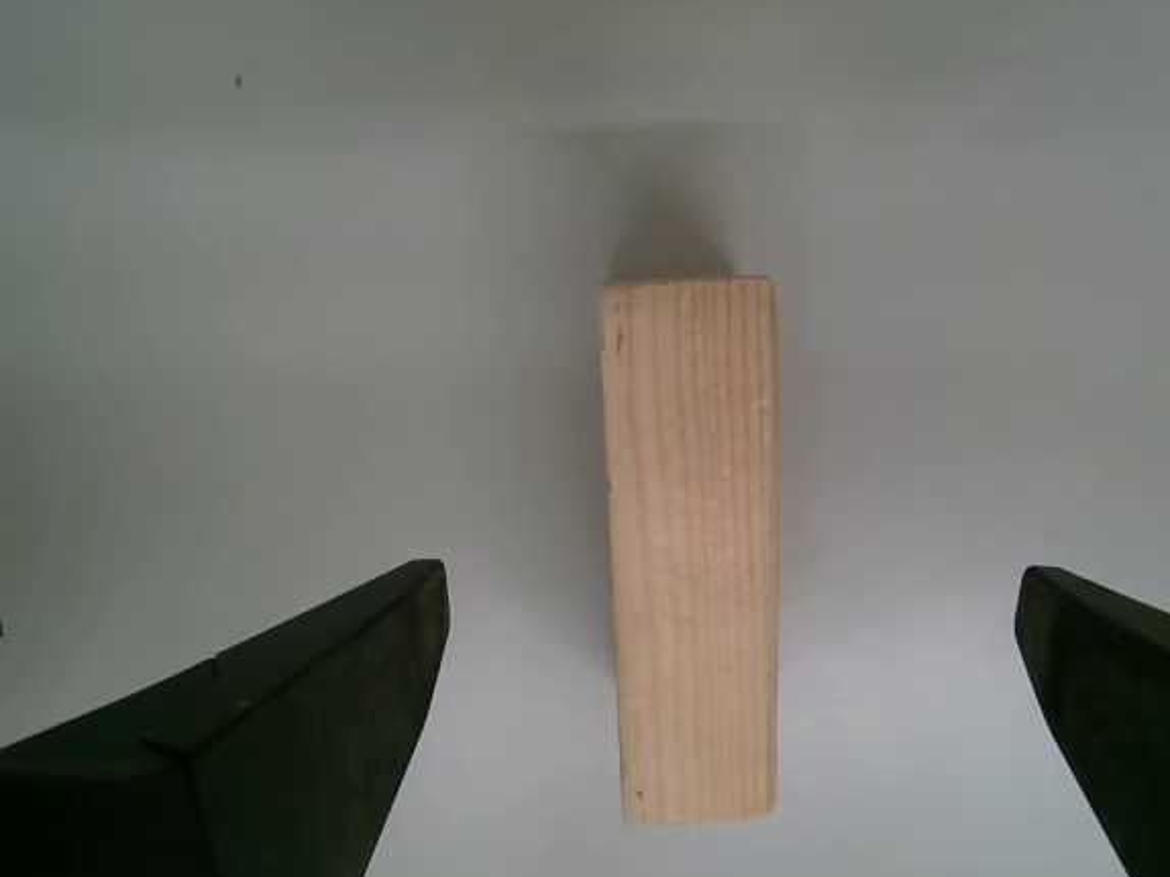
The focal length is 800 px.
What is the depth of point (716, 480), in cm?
15.5
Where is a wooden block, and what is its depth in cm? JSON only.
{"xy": [685, 345], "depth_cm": 15.0}
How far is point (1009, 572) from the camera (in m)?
0.231
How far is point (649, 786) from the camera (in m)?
0.168
